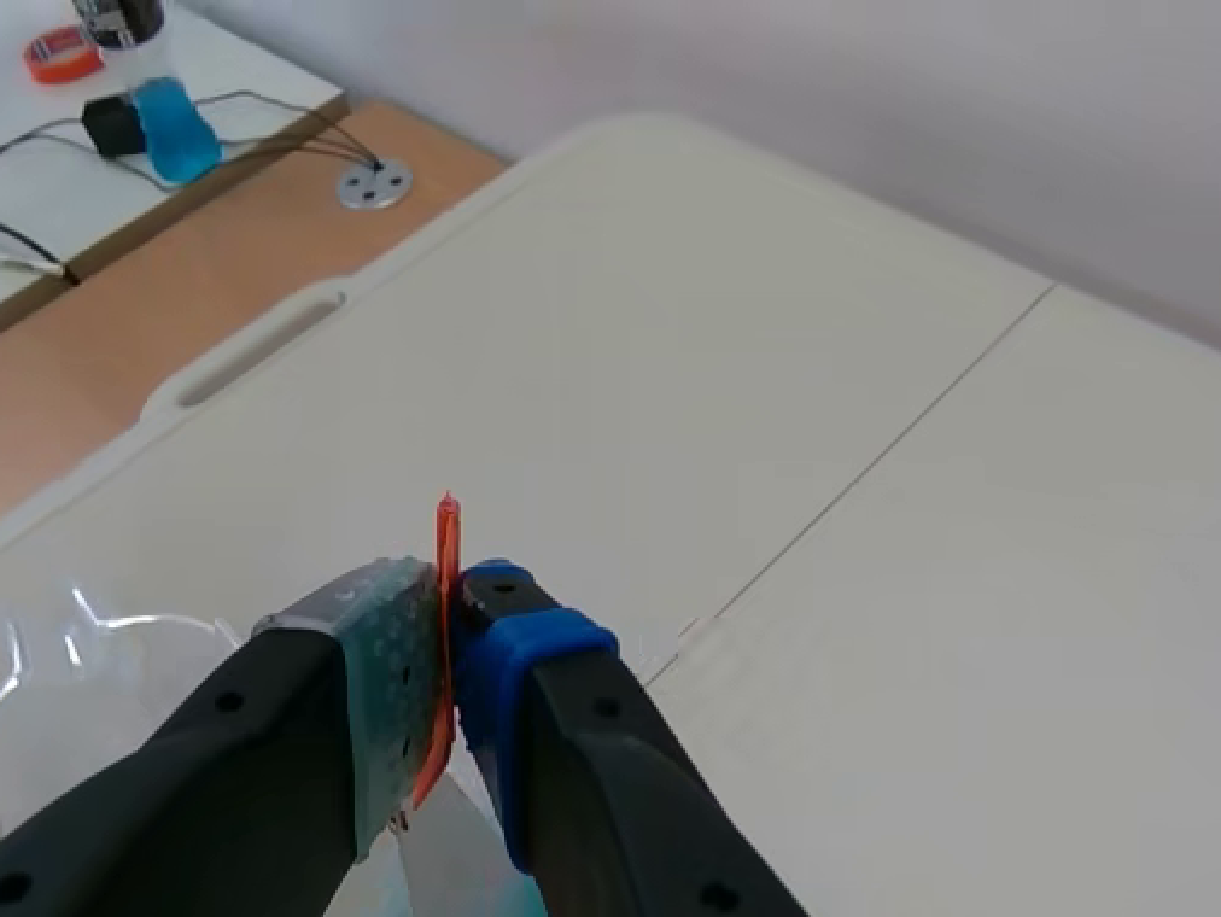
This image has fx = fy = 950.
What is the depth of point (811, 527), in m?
0.38
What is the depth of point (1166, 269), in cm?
52.6
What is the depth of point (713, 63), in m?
0.66
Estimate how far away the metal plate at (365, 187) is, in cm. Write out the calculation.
Actual span ≈ 7.2 cm
Opposite edges: (339, 184), (411, 184)
Span in the image = 411 − 339 = 72 px
Depth = focal length × actual span ÷ span in the image = 950 × 7.2 ÷ 72 = 95.0 cm
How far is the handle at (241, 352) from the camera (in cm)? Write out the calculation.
Actual span ≈ 12.7 cm
Opposite edges: (144, 419), (347, 280)
Span in the image = √((347 − 144)² + (419 − 280)²) = 246 px
Depth = focal length × actual span ÷ span in the image = 950 × 12.7 ÷ 246 = 49.0 cm
